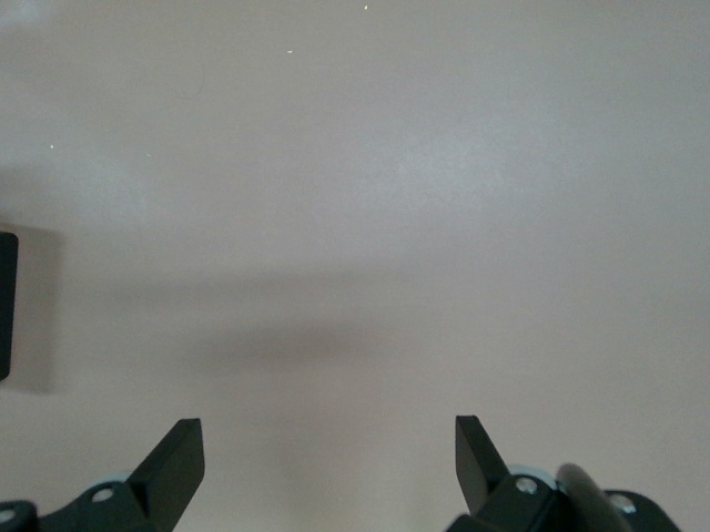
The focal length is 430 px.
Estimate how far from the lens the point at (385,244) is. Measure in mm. ~594 mm
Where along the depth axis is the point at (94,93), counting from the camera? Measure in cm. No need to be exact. ~59 cm
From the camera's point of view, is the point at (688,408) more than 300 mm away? Yes
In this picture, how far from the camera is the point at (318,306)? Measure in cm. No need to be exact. ~61 cm
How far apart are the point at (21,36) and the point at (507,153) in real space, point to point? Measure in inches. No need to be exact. ~27 in
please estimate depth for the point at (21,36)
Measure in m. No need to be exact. ~0.58 m
